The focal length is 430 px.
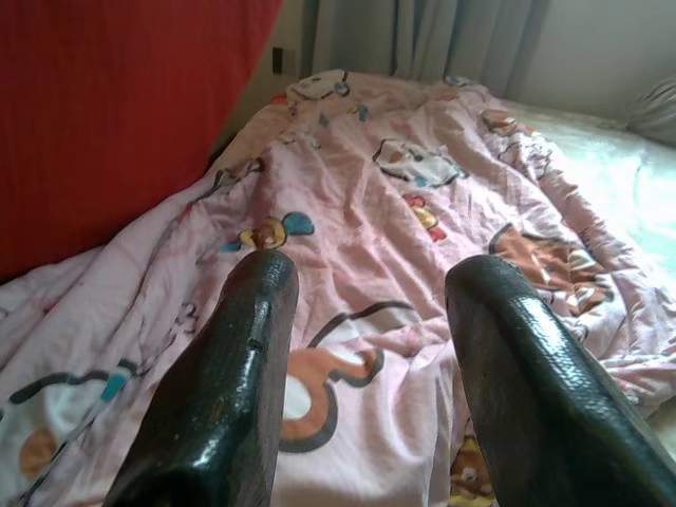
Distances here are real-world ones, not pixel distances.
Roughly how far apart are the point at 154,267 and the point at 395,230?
357mm

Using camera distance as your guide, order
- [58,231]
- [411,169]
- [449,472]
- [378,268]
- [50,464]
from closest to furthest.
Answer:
[50,464] → [449,472] → [58,231] → [378,268] → [411,169]

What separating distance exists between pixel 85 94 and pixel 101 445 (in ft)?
0.949

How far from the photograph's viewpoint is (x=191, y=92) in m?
0.508

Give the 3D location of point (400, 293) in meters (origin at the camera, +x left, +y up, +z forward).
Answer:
(-0.080, -0.051, 0.559)

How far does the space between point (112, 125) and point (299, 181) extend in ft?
1.146

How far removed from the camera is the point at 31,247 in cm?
41.9

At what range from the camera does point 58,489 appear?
310 mm

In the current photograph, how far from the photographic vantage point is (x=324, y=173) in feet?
2.528

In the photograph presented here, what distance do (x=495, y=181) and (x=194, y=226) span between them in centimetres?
59.5

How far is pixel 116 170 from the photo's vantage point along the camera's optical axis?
46.3cm

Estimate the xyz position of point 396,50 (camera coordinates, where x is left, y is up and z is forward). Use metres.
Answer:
(-0.183, 0.660, 1.362)

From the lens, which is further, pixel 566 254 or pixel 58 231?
pixel 566 254

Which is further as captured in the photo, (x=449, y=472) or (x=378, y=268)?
(x=378, y=268)

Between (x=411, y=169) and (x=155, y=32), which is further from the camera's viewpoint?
(x=411, y=169)

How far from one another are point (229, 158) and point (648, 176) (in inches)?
39.16

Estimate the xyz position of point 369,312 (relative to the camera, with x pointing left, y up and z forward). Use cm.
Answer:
(-3.6, -7.2, 53.2)

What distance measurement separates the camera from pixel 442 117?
1.026 m

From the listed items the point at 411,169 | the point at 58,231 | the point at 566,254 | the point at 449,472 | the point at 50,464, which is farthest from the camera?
the point at 411,169

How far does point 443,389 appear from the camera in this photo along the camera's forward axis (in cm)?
38.5

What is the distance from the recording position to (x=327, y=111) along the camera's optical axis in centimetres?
101.4

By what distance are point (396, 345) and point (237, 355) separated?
406 mm

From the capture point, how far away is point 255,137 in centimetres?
90.2
